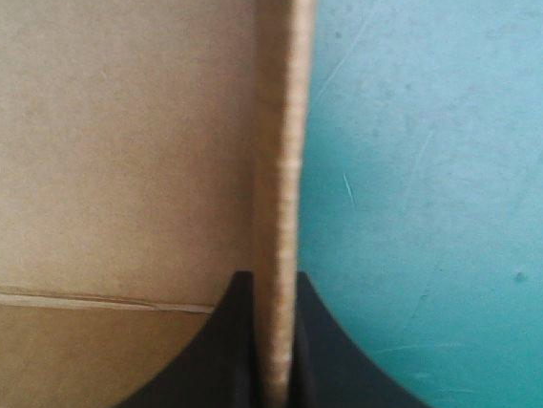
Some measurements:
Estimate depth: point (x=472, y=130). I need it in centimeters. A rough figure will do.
18 centimeters.
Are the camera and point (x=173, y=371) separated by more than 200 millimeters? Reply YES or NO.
NO.
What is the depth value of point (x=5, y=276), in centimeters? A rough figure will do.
19 centimeters.
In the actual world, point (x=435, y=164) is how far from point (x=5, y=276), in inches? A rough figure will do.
7 inches.
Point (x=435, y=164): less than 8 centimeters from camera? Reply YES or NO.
NO.
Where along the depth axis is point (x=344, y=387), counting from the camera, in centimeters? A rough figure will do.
7 centimeters.
